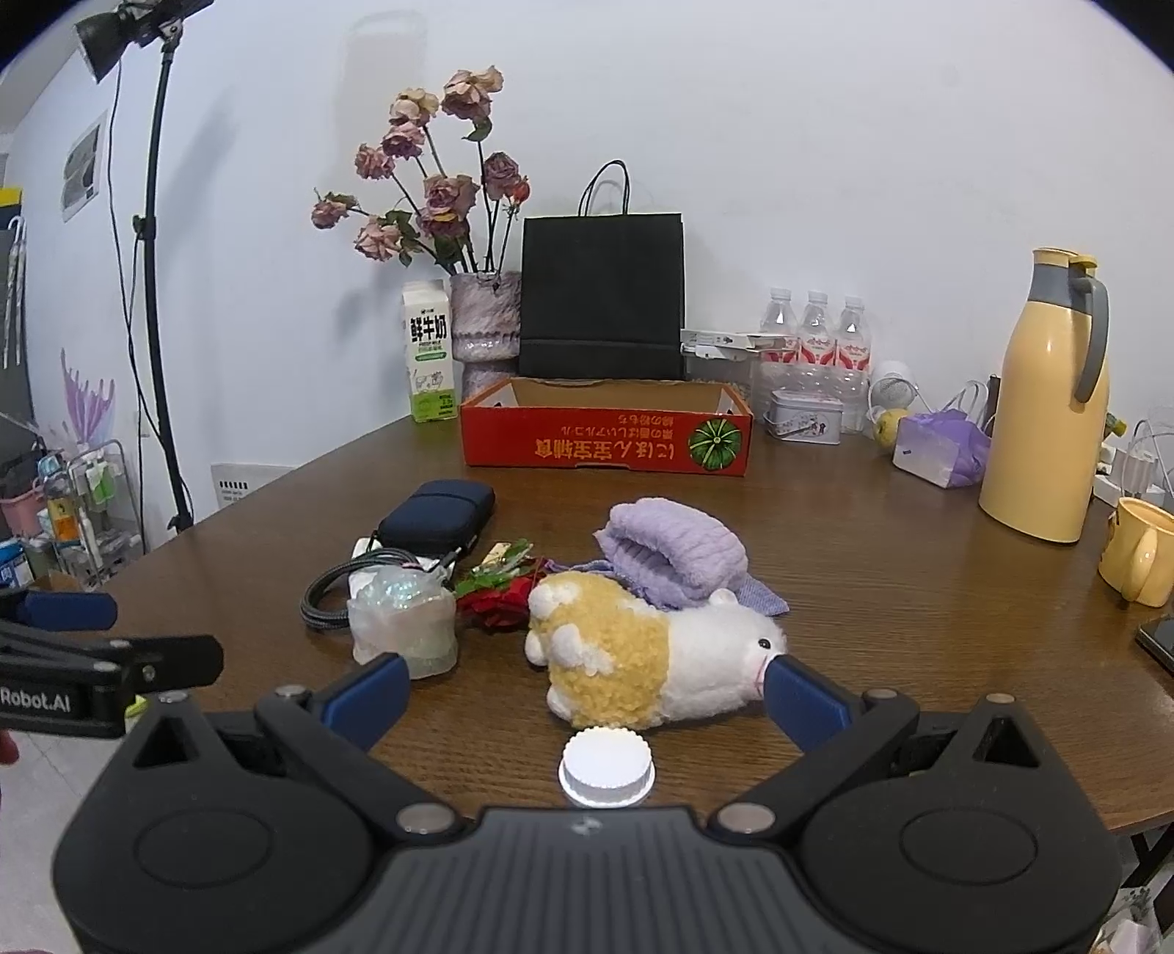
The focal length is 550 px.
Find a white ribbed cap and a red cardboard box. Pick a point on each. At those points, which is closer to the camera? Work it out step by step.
White ribbed cap: pixel (605, 770), depth ≈ 20.9 cm
Red cardboard box: pixel (523, 422), depth ≈ 59.3 cm
Comparison: 20.9 < 59.3
Closer: white ribbed cap
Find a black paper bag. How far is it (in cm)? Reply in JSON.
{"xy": [601, 279], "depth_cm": 75.5}
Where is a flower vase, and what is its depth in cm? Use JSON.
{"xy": [483, 303], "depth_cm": 79.8}
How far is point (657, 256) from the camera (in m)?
0.714
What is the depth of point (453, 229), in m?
0.705
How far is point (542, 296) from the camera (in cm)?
78.7
